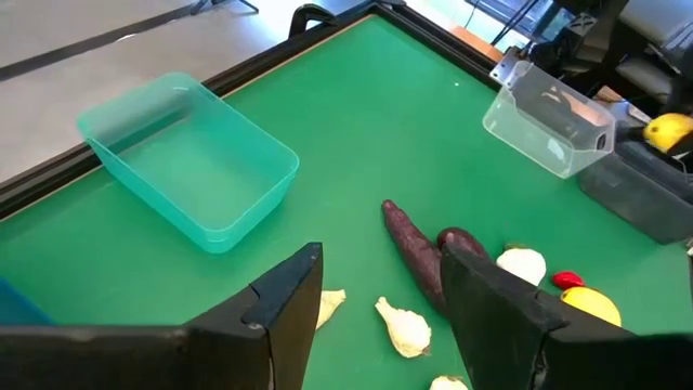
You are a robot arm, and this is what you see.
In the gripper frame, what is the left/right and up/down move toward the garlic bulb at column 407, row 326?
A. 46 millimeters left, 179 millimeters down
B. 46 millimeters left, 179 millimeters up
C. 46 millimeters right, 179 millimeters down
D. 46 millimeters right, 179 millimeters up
C.
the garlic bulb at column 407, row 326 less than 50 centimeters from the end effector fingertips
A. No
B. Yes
B.
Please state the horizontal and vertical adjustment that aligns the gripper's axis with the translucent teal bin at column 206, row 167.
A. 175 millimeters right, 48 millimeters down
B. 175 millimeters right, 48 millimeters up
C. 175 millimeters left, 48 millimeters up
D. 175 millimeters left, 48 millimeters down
D.
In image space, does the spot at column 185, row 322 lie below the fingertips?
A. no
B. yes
B.
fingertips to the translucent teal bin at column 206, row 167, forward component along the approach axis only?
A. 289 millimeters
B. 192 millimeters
A.
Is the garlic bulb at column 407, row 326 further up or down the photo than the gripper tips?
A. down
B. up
A.
